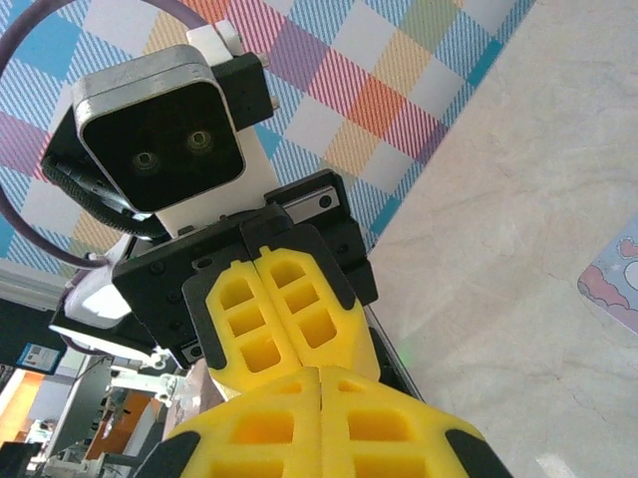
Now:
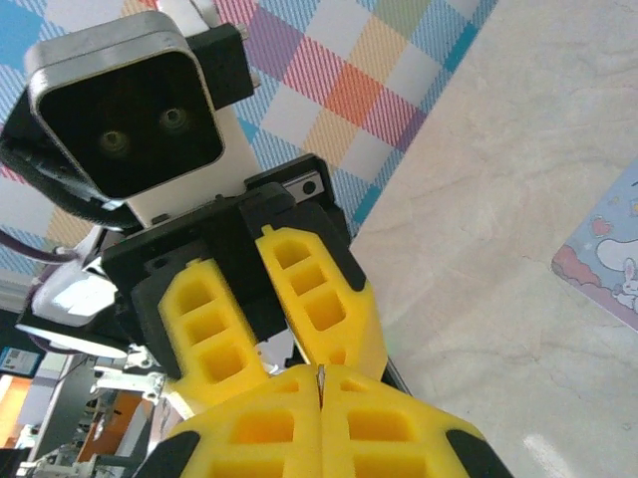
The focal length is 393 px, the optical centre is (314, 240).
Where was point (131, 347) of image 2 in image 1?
[154, 348]
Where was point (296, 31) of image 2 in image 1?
[322, 44]
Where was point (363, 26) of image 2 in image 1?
[388, 40]
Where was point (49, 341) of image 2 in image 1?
[75, 340]
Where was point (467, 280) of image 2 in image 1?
[487, 295]
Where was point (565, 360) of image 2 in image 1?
[589, 381]
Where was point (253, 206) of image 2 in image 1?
moved
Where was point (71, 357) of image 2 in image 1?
[89, 356]
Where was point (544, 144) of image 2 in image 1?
[570, 162]
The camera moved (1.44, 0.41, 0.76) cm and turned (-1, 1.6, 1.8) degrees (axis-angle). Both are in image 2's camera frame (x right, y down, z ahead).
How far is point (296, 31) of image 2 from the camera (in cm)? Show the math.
In image 1: (322, 44)
Lens distortion: small
Without the rotation = (322, 44) rotated by (1, -1.6, -1.8) degrees = (305, 35)
Disparity in x = 305 - 296 = 9 px, too small to triangulate
Estimated depth ≈ 65.5 cm
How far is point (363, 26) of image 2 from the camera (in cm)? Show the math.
In image 1: (388, 40)
Lens distortion: small
Without the rotation = (388, 40) rotated by (1, -1.6, -1.8) degrees = (371, 30)
Disparity in x = 371 - 363 = 8 px, too small to triangulate
Estimated depth ≈ 67.8 cm
